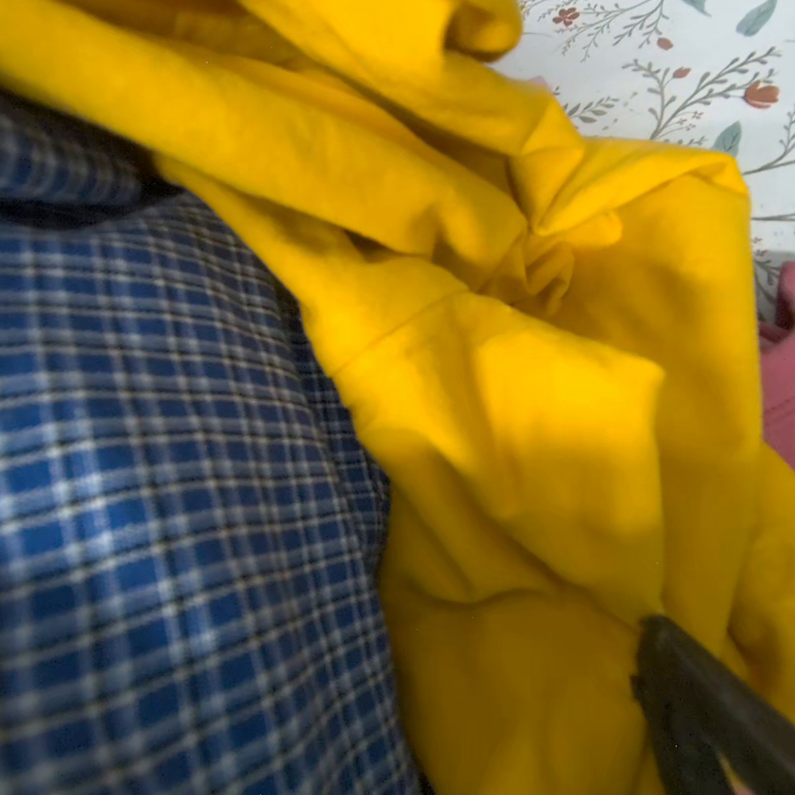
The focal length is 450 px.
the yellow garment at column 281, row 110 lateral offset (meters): 0.023 to the left
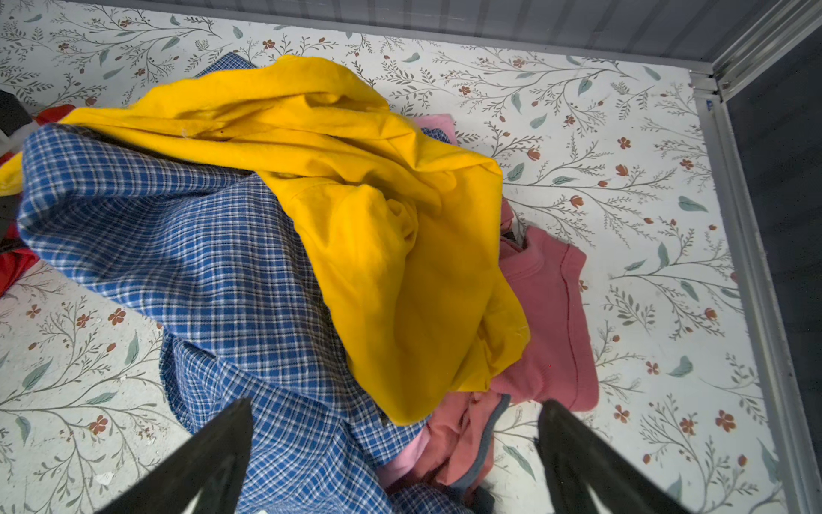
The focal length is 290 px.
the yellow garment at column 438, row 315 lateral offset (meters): 0.028 to the right
